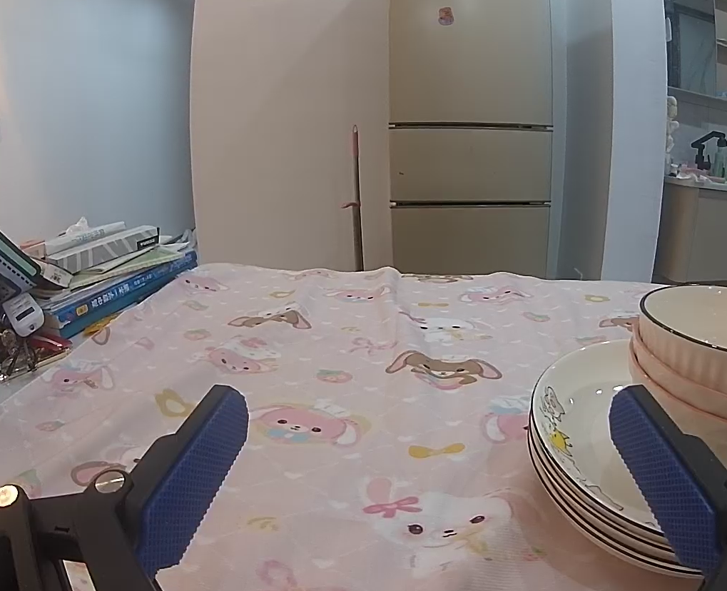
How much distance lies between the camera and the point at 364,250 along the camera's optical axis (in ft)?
5.547

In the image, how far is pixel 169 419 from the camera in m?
0.300

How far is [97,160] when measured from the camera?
2602 mm

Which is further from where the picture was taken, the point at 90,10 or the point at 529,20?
the point at 90,10

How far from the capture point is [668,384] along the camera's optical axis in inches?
5.87

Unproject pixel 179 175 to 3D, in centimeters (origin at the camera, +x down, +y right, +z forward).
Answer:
(-106.4, -173.7, 371.3)

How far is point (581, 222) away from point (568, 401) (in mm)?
1566

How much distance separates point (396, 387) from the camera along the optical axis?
0.340 metres

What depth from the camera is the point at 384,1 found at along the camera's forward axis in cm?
153.3

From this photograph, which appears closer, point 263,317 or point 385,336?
point 385,336

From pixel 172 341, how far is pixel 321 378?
17.4 cm

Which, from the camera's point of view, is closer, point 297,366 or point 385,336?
point 297,366

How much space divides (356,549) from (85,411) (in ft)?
0.804

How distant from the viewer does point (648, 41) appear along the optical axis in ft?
3.643

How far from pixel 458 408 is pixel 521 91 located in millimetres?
1199

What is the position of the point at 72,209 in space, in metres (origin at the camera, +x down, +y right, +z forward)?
(-0.511, -1.963, 2.412)

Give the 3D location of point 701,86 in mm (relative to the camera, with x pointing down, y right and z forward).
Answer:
(-990, 1585, 1448)

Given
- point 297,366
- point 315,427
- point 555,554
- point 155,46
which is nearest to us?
point 555,554

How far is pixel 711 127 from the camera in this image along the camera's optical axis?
5.028 ft

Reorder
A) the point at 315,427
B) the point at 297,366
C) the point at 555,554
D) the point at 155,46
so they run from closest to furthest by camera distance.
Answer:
the point at 555,554 < the point at 315,427 < the point at 297,366 < the point at 155,46

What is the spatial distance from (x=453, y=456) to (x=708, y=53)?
2305 millimetres

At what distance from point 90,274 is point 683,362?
604 millimetres

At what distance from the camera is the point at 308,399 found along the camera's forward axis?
330 millimetres
